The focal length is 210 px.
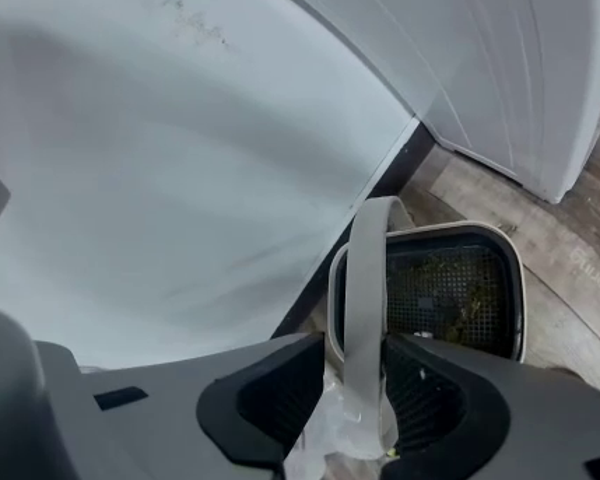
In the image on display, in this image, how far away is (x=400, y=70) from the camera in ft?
0.615

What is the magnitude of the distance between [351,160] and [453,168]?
0.191 m

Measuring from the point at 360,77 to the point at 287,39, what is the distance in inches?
4.42

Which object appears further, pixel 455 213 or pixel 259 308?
pixel 259 308

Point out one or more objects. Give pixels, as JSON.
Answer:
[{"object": "container", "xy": [452, 288]}, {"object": "handle", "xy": [365, 273]}]

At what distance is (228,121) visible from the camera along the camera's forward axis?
244 millimetres

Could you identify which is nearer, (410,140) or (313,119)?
(313,119)

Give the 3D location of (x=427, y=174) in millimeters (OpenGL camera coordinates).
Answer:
(242, 129, -348)

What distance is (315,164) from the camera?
1.047 feet

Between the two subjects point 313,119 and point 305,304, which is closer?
point 313,119

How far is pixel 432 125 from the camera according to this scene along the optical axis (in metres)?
0.270

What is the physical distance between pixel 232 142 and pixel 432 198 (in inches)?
13.59

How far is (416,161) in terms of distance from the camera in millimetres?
354

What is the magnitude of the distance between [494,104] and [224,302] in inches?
21.57

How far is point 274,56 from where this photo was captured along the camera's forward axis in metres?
0.206

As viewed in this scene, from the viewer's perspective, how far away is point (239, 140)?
0.866 feet

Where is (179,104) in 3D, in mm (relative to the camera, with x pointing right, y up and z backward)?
(-146, 153, -213)

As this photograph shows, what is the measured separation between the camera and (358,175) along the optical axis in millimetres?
357
